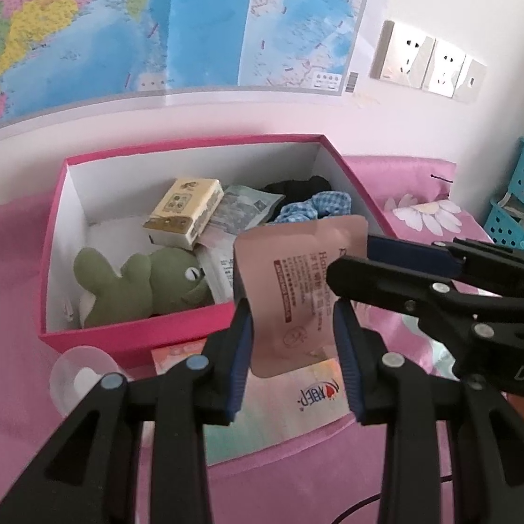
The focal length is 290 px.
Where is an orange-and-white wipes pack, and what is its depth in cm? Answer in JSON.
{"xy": [286, 400], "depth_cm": 16.4}
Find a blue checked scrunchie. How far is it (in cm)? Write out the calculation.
Location: (314, 208)
Edges: (280, 211), (351, 200)
Apparent size = sqrt((351 - 280)^2 + (211 - 200)^2) = 72 px
Real size: about 6.7 cm
Depth = focal length * real size / apparent size = 290 * 6.7 / 72 = 27.0 cm
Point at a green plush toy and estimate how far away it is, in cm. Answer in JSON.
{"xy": [136, 283], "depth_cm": 18.4}
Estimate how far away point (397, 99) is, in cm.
36.5
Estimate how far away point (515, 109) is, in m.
0.488
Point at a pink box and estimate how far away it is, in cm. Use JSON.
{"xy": [136, 334], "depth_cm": 14.8}
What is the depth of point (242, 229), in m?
0.255
